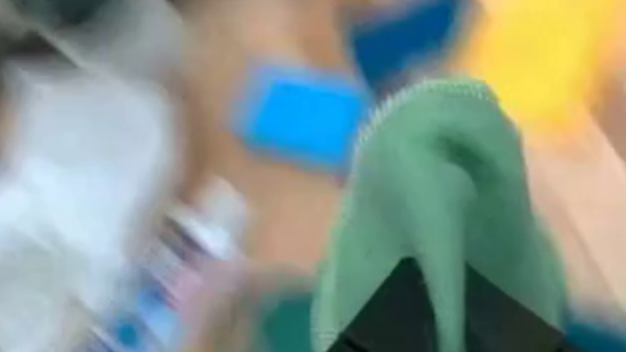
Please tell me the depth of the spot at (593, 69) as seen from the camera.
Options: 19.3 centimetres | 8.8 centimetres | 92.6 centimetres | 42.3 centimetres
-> 42.3 centimetres
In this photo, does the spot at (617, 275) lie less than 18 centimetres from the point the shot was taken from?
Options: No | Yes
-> No
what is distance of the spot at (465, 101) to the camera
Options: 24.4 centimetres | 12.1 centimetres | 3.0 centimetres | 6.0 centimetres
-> 12.1 centimetres
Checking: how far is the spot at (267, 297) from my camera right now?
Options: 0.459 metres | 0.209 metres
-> 0.459 metres
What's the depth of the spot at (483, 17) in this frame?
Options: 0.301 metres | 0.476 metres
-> 0.476 metres
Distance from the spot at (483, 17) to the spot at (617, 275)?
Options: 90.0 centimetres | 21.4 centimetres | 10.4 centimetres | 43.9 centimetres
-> 21.4 centimetres
